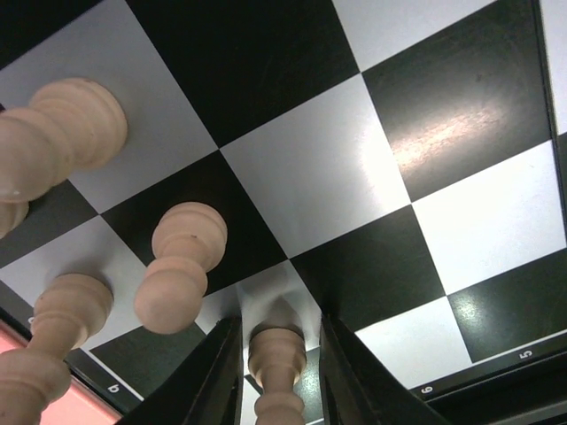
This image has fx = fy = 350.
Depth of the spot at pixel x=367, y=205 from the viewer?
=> 79 mm
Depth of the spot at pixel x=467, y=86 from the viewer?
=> 68 mm
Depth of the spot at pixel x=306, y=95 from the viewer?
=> 67 mm
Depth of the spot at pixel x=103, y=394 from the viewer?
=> 105 mm
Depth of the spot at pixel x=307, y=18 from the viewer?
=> 61 mm
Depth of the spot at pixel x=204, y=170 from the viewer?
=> 74 mm
